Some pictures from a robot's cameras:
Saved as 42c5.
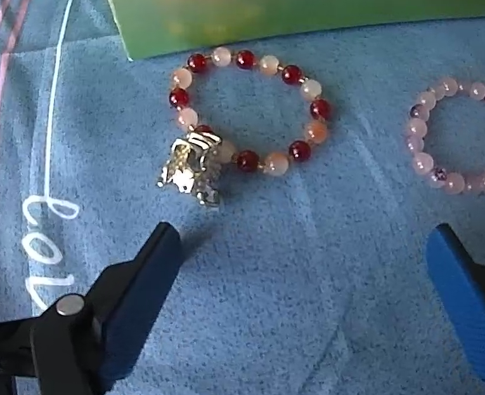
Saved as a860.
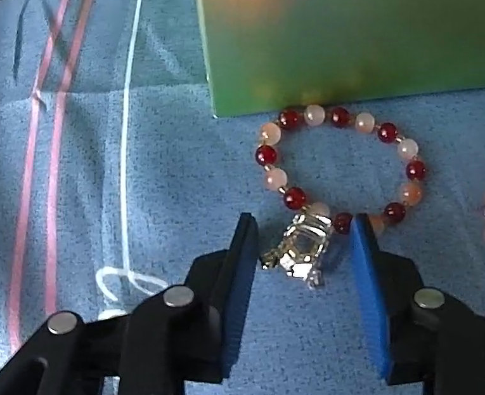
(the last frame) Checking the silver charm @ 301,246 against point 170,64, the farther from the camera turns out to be point 170,64.
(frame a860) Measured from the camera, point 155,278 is 13.0cm away.
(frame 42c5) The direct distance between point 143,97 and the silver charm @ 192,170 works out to 4.7cm.
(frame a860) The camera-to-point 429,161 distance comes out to 14.1cm.
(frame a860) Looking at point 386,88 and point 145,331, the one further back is point 386,88.
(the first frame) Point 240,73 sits 15.2cm from the camera.
